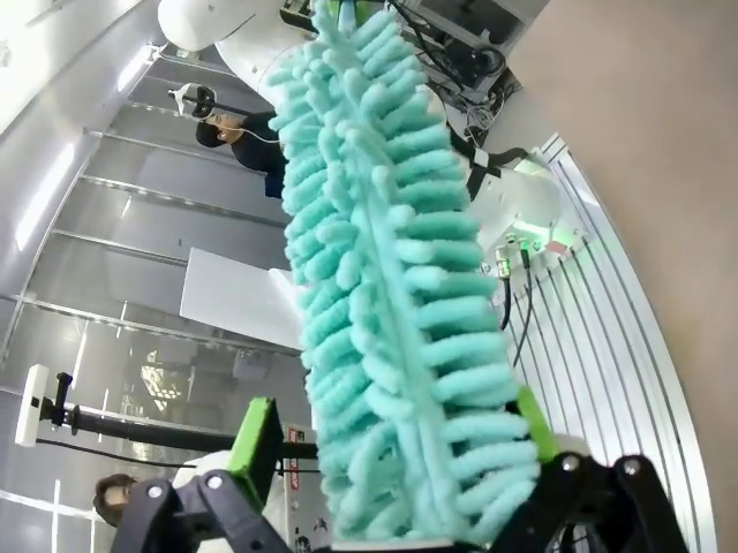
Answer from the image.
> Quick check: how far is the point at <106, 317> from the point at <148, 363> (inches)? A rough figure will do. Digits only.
17
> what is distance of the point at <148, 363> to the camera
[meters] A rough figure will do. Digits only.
2.38
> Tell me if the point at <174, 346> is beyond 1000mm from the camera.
Yes.
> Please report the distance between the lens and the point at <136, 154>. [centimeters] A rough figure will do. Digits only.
301
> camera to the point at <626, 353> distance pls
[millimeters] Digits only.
515
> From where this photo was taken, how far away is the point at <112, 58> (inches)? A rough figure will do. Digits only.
107
